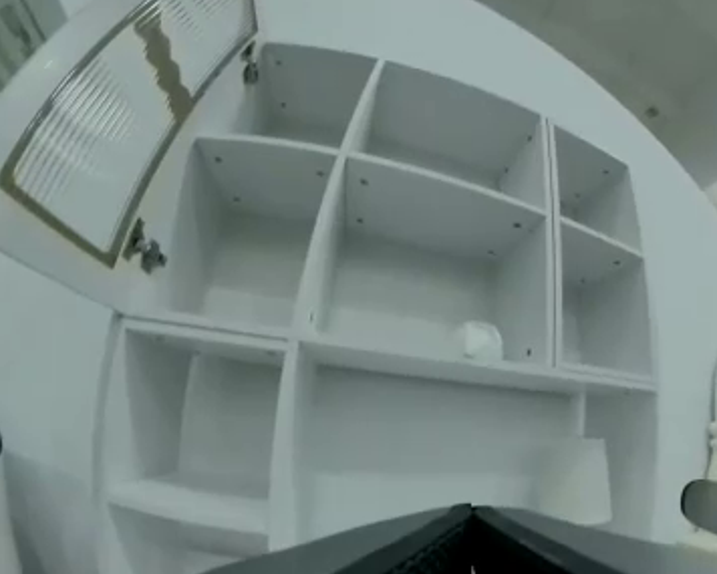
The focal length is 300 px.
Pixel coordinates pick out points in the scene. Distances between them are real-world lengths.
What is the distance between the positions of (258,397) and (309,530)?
0.977 feet

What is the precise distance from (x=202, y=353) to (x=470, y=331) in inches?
21.36

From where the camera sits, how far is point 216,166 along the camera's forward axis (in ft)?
2.085

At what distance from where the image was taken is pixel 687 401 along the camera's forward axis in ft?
1.997

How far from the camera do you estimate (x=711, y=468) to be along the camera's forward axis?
48.5 centimetres

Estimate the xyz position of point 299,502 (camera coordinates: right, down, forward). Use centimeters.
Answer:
(-12.5, 35.4, 45.9)

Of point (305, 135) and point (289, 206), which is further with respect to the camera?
point (305, 135)

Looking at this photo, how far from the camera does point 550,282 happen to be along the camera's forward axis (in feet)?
1.560

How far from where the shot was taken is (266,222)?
77.6cm

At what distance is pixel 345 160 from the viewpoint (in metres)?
0.549

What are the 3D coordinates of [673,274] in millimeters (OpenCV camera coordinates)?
(1226, -123, 805)

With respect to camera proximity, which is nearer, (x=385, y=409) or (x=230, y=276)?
(x=385, y=409)

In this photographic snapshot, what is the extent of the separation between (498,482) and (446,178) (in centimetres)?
68.0

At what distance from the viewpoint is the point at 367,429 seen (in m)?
0.616

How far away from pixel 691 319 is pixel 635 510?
93.5 centimetres

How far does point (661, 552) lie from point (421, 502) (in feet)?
2.179

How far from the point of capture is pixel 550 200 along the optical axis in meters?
0.548

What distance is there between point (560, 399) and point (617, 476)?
25.2 cm

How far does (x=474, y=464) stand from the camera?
0.582 meters

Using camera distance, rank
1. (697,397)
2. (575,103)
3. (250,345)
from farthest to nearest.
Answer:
(575,103) → (697,397) → (250,345)

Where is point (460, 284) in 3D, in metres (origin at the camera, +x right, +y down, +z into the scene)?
(0.247, -0.010, 0.733)

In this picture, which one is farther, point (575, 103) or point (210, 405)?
point (575, 103)

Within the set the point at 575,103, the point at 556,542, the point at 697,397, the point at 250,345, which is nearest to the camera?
the point at 556,542
